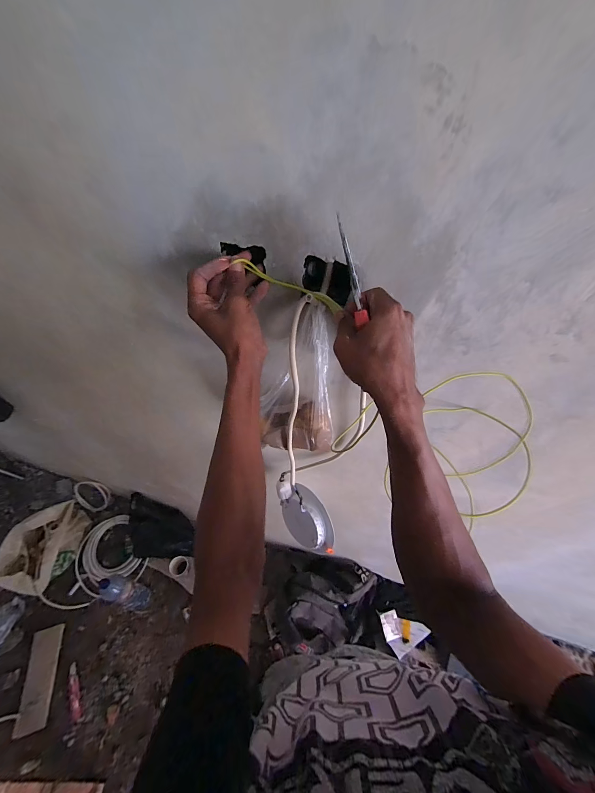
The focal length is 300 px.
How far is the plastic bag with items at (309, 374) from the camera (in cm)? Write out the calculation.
Edge pixels: (311, 300), (313, 452)
Actual span across the line of sight ≈ 23.9 cm
Span in the image = √((313 − 311)² + (452 − 300)²) = 152 px
Distance = focal length × actual span ÷ span in the image = 300 × 23.9 ÷ 152 = 47.2 cm
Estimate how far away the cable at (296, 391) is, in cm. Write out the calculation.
Edge pixels: (305, 295), (290, 485)
Actual span across the line of sight ≈ 30.8 cm
Span in the image = √((305 − 290)² + (485 − 295)²) = 191 px
Distance = focal length × actual span ÷ span in the image = 300 × 30.8 ÷ 191 = 48.4 cm
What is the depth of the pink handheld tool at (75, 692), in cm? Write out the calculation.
Edge pixels: (72, 663), (77, 723)
Actual span across the line of sight ≈ 21.8 cm
Span in the image = √((77 − 72)² + (723 − 663)²) = 60 px
Distance = focal length × actual span ÷ span in the image = 300 × 21.8 ÷ 60 = 109.0 cm
